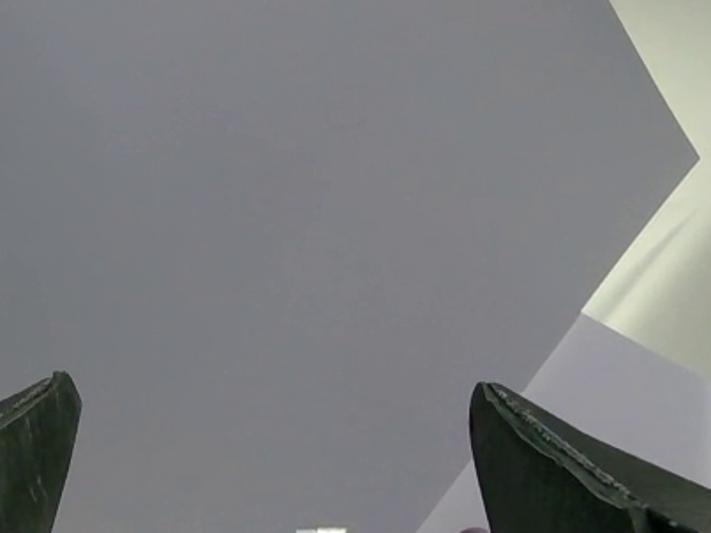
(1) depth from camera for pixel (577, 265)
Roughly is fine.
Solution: Roughly 119 cm
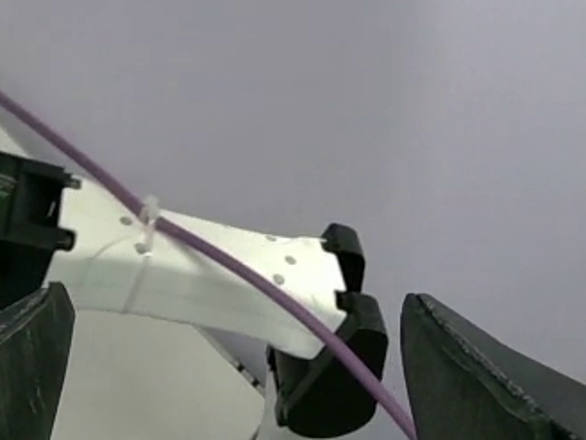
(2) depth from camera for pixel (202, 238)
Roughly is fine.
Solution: Roughly 41 cm
